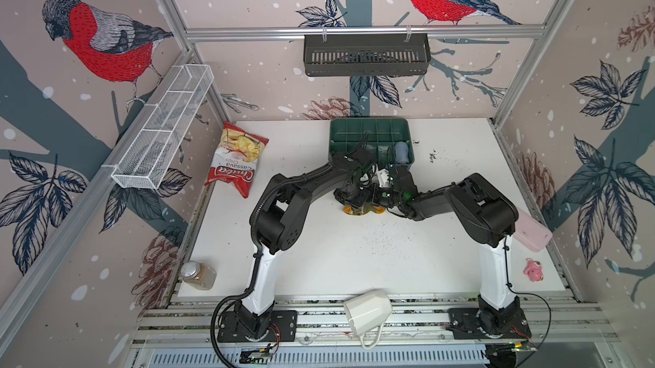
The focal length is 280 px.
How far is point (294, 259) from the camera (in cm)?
87.0
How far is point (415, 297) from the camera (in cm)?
81.1
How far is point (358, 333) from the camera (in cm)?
68.7
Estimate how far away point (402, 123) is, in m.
1.120
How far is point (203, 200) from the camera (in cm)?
104.6
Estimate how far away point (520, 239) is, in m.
0.878
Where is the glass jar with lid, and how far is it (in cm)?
(201, 276), 76.2 cm
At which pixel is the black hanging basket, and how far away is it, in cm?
(324, 57), 94.7 cm
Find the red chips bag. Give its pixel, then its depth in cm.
(238, 150), 105.2 cm
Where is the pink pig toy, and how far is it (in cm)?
(533, 269), 81.9 cm
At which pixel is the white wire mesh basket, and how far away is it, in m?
(142, 163), 0.706 m
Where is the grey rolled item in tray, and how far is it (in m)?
(401, 149), 1.040 m
